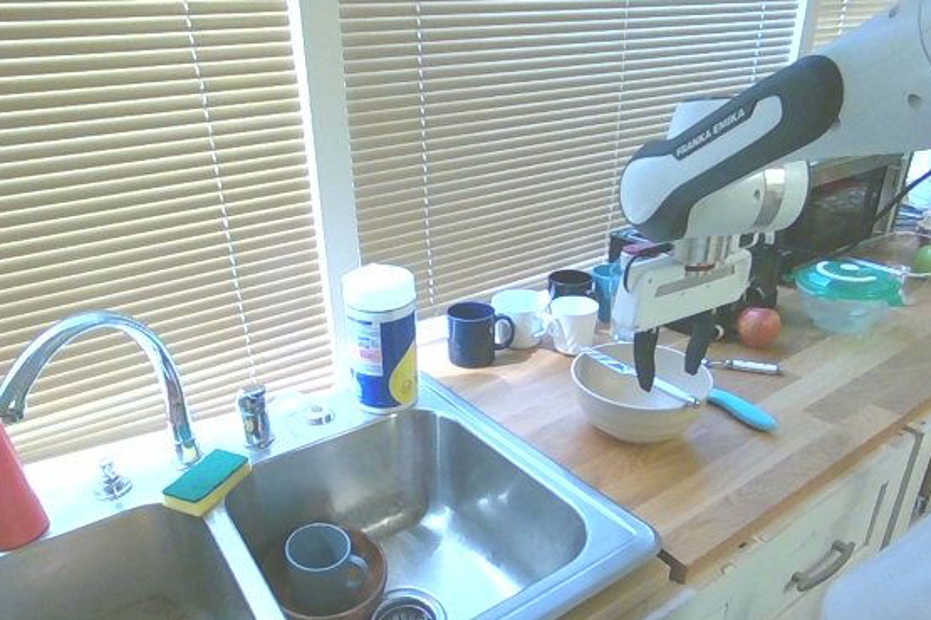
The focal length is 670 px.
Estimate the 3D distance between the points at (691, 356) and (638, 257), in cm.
20.5
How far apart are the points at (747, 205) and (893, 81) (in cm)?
20.2
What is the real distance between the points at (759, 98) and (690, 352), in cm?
43.7
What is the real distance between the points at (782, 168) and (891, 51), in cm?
20.3
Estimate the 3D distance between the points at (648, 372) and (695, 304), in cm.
10.0
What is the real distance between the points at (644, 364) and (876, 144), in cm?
39.6
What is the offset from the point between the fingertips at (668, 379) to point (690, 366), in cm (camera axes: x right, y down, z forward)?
3.4, -1.6, 1.4
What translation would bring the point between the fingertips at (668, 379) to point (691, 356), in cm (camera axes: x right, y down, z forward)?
3.4, -3.0, 0.8
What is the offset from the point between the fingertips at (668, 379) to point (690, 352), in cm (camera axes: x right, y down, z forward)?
3.2, -3.4, 0.9
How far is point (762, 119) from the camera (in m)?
0.506
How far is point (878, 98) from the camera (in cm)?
44.5
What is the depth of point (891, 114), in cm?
44.5
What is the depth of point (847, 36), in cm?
46.8
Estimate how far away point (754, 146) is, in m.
0.515
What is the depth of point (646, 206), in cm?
63.6
